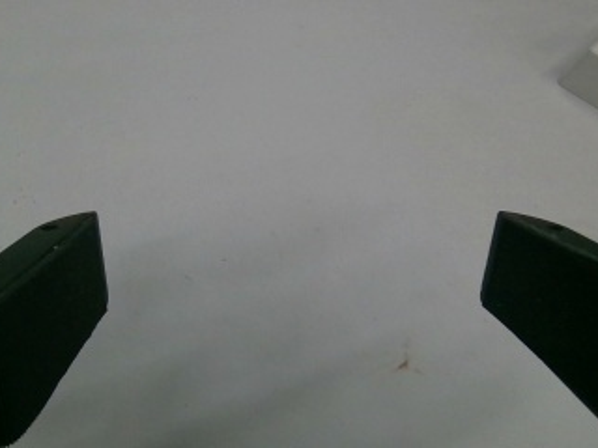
the depth at the surface at (213, 47) in inches? Say it as you would aloud. Eight inches
Which one is closer to the lens, the surface at (503, 187) or the surface at (398, 251), in this image? The surface at (398, 251)
the surface at (148, 122) or the surface at (526, 107) nearer to camera The surface at (148, 122)
